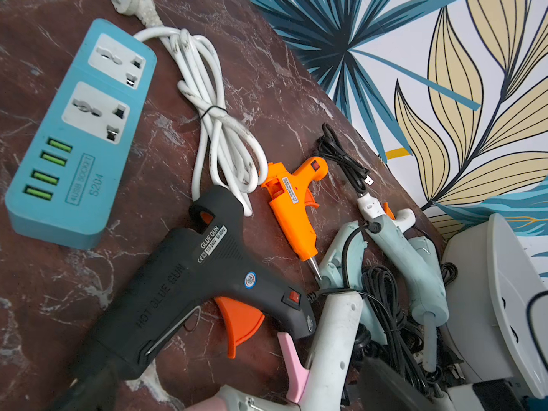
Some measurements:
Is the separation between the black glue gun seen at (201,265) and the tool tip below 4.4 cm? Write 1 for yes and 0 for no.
0
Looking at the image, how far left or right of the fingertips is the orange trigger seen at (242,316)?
0.3 cm to the right, more or less.
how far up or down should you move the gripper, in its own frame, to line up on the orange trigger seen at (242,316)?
Shift 6.2 cm down.
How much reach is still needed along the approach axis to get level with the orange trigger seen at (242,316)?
8.7 cm in the pointing direction.
